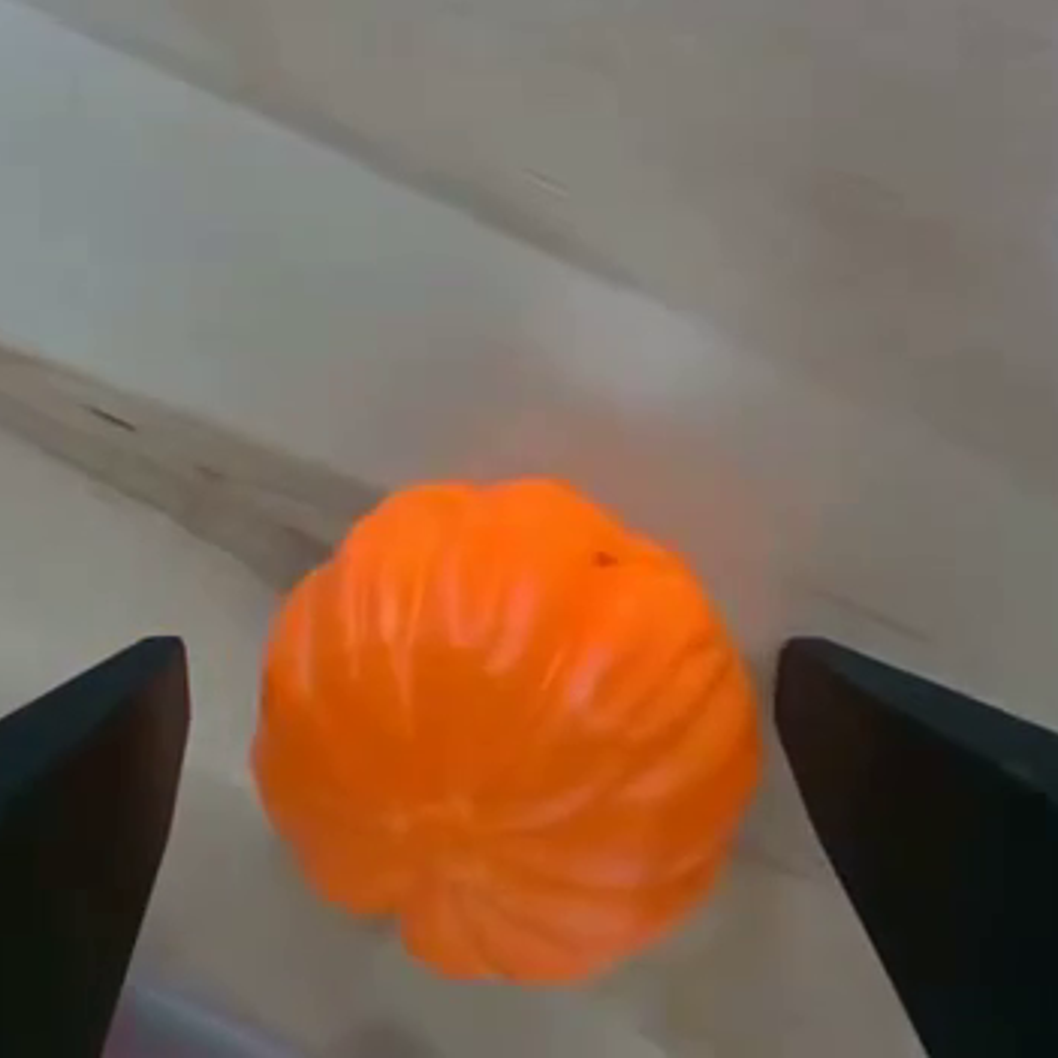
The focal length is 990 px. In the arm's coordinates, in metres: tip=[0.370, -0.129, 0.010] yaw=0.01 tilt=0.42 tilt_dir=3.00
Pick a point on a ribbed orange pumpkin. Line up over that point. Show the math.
Ribbed orange pumpkin: pixel (507, 743)
Going straight down, the gripper lands at: (515, 680)
Gap right in the picture ≈ 0.005 m
Gap up in the picture ≈ 0.003 m
Picture right, in the arm's axes = (cos(yaw), sin(yaw)) = (cos(0.01), sin(0.01)) = (1.000, 0.010)
Picture up, in the arm's axes = (-sin(yaw), cos(yaw)) = (-0.010, 1.000)
Move = gap right * picture right + gap up * picture up = 0.005 * (1.000, 0.010) + 0.003 * (-0.010, 1.000) = (0.005, 0.003) m
Goal = tip + move = (0.370, -0.129) + (0.005, 0.003) = (0.375, -0.126) m
Distance to move = sqrt(0.005^2 + 0.003^2) = 0.006 m
Already lined up (within 0.02 m)? 0.006 < 0.02, so yes
